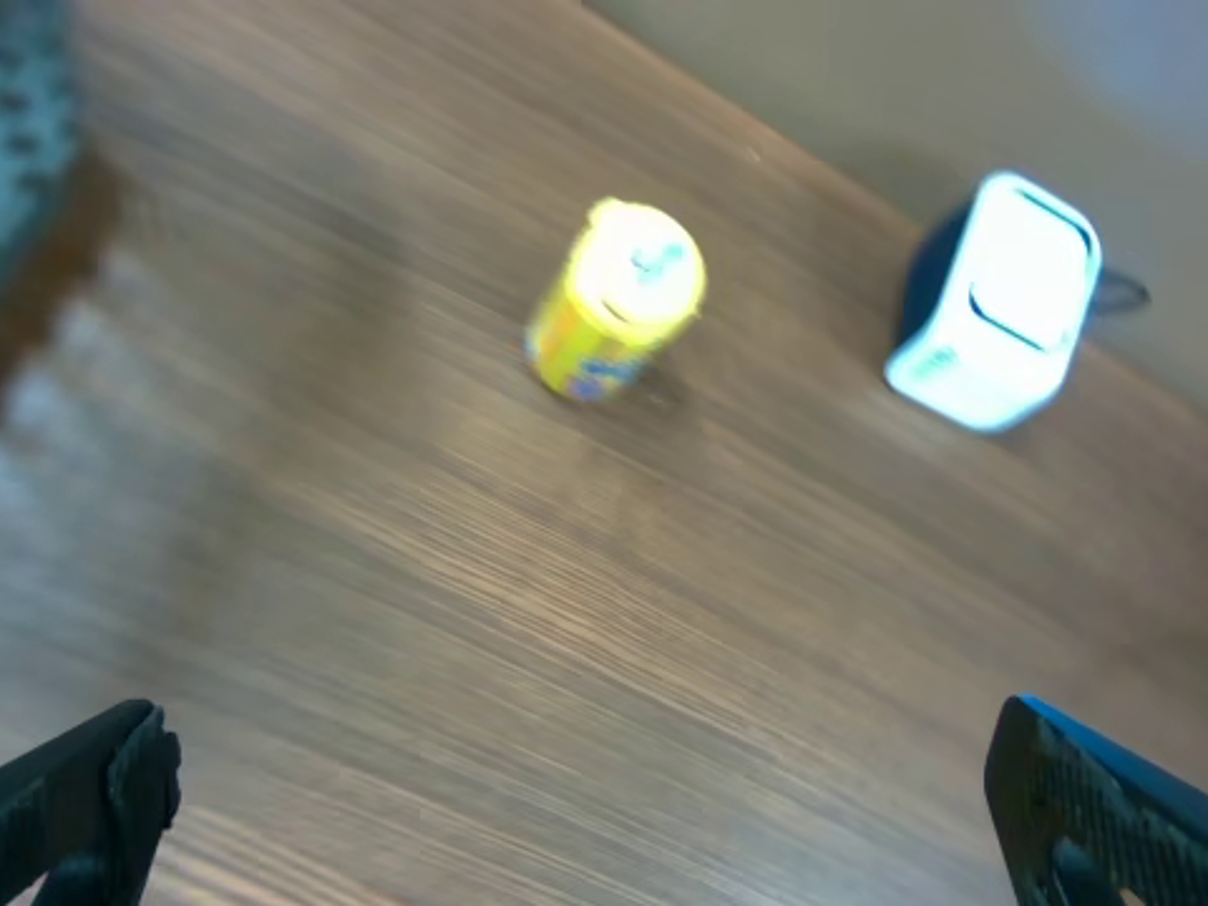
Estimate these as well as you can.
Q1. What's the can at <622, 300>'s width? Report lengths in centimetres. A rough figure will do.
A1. about 6 cm

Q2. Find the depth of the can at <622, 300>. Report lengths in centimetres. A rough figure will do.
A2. about 34 cm

